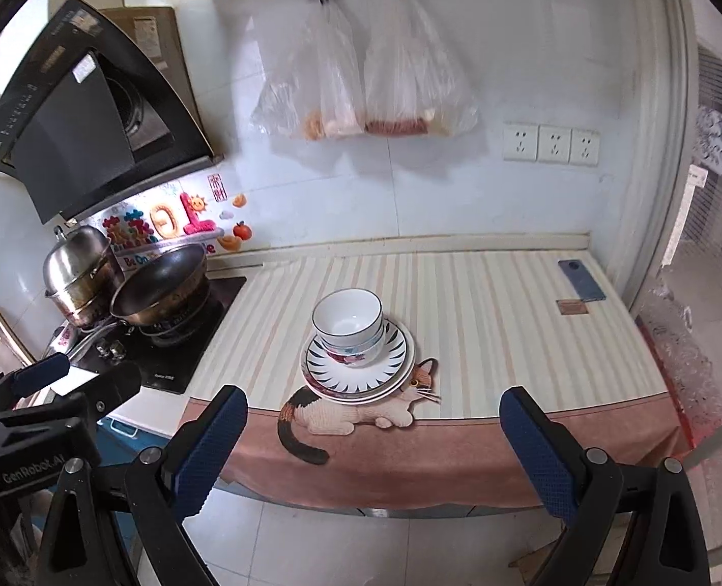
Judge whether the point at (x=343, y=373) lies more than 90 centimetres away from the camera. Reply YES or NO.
NO
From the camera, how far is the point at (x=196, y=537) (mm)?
around 919 millimetres
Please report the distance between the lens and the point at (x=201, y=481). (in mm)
around 71 millimetres
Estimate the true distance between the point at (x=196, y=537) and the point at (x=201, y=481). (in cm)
around 148.6 centimetres
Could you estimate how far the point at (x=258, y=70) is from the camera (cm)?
around 56.5 centimetres
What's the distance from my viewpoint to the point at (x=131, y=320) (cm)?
around 59.6 centimetres
